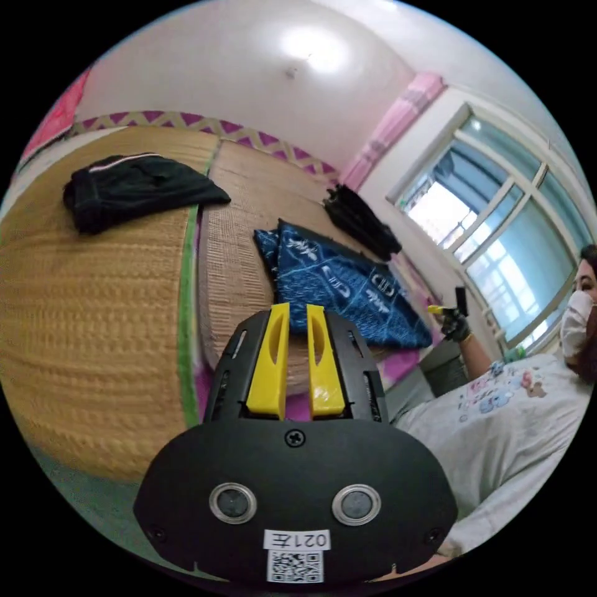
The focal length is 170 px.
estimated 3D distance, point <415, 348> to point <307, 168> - 255.2 cm.
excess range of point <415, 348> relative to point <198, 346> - 35.4 cm.
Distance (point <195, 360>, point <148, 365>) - 6.7 cm.
